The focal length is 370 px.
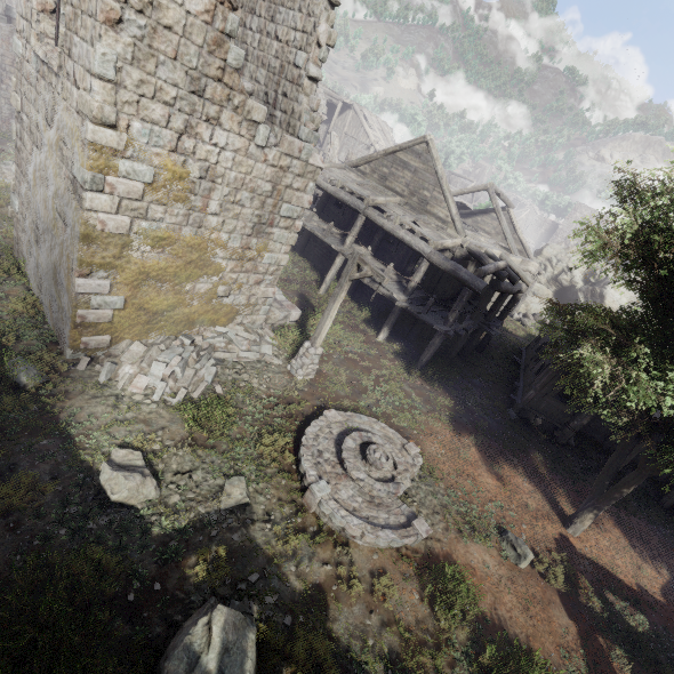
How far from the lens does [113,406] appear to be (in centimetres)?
906

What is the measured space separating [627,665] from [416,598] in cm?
532

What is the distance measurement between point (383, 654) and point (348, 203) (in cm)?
1729

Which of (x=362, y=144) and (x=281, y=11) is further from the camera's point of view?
(x=362, y=144)

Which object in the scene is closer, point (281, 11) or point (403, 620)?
point (403, 620)

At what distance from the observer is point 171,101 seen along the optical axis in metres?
7.85

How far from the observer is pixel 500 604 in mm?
8238

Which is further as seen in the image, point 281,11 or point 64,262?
point 281,11

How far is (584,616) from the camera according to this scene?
8.75 meters

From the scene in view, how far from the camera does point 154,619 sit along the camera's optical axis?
5824mm

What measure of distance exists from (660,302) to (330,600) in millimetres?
10040

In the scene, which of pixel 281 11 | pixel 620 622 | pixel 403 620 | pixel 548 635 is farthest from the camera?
pixel 281 11

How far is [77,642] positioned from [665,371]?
12.3 m

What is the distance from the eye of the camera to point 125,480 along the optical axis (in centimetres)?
707

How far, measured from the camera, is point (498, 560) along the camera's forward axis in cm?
929

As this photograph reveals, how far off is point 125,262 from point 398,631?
33.5ft

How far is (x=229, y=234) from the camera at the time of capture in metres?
10.7

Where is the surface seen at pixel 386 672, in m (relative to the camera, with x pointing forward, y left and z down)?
(6.36, -0.90, 6.05)

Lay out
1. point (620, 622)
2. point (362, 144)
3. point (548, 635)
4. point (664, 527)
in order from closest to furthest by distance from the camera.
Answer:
point (548, 635) < point (620, 622) < point (664, 527) < point (362, 144)

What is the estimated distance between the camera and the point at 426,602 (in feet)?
25.1

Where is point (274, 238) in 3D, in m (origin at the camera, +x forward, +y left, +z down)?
(11.77, 1.95, -3.11)

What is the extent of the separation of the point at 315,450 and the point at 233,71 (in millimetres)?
9072

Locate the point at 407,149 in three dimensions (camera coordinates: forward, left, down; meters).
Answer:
(19.03, -3.65, -9.64)
